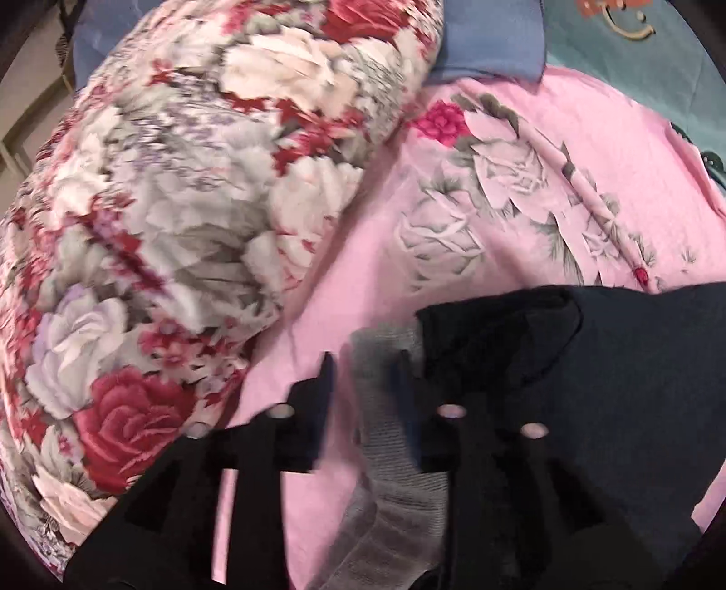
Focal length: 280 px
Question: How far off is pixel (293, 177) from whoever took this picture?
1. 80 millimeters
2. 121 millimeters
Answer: 2. 121 millimeters

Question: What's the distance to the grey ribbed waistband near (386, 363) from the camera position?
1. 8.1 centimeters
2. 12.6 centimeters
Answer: 2. 12.6 centimeters

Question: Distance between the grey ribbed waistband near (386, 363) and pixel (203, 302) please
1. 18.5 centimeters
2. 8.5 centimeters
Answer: 2. 8.5 centimeters

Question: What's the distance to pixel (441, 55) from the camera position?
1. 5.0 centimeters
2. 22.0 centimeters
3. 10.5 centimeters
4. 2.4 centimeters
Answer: 2. 22.0 centimeters

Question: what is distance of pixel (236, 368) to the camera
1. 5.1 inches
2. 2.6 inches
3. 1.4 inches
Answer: 1. 5.1 inches

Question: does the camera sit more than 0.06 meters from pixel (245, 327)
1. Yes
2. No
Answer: 1. Yes

